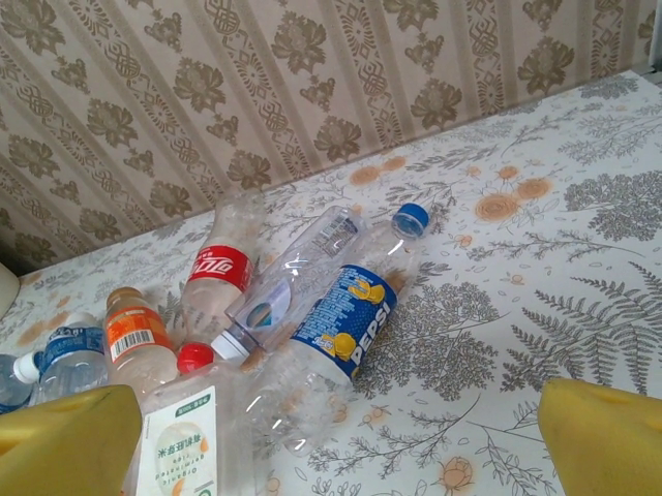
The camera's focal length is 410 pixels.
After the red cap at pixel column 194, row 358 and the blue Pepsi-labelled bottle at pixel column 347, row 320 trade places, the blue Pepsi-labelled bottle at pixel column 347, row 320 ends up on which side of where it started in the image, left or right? left
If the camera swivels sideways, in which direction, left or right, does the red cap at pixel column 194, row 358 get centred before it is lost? left
